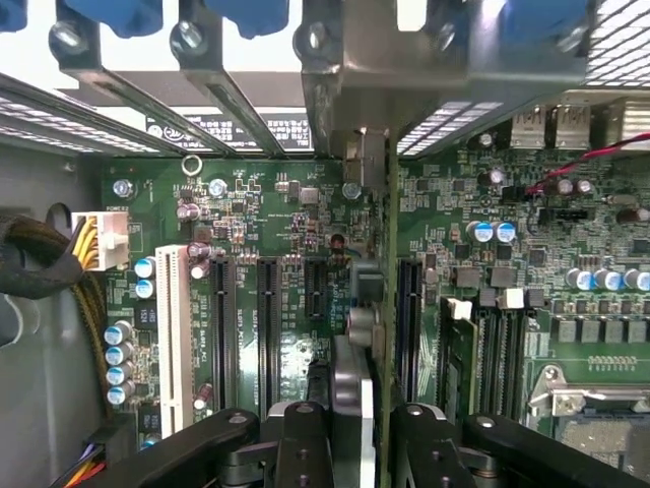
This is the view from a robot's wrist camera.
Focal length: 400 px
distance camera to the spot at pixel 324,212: 0.18 m
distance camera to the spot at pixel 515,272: 0.18 m
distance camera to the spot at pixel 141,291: 0.17 m
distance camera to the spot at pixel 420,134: 0.12 m
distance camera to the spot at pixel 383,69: 0.06 m
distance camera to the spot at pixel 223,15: 0.06 m
